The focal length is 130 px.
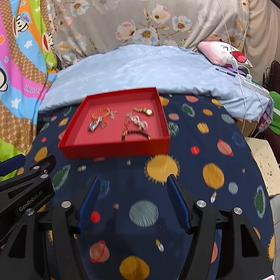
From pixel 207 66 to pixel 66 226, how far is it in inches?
37.41

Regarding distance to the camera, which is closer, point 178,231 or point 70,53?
point 178,231

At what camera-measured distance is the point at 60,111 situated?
1.562 ft

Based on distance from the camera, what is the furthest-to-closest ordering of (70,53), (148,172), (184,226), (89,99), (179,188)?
(70,53)
(89,99)
(148,172)
(179,188)
(184,226)

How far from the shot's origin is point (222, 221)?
0.062 metres

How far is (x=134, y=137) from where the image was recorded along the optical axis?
0.324 meters

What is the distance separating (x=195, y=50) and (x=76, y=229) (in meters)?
1.309

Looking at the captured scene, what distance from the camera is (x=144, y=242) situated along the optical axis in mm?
165

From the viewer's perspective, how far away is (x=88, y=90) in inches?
19.09

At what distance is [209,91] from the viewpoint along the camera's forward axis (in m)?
0.442

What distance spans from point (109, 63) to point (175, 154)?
0.774m

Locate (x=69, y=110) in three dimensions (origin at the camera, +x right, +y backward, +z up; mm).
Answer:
(-280, -469, 120)

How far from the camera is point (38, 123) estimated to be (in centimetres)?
47.4

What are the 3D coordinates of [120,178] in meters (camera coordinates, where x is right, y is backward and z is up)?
(-0.038, -0.252, -0.075)

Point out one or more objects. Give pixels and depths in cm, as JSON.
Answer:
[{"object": "gold watch", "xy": [144, 111], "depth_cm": 38.5}]

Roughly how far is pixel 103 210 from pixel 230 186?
250 millimetres

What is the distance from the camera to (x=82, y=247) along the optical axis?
156mm

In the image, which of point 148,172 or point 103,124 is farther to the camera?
point 103,124
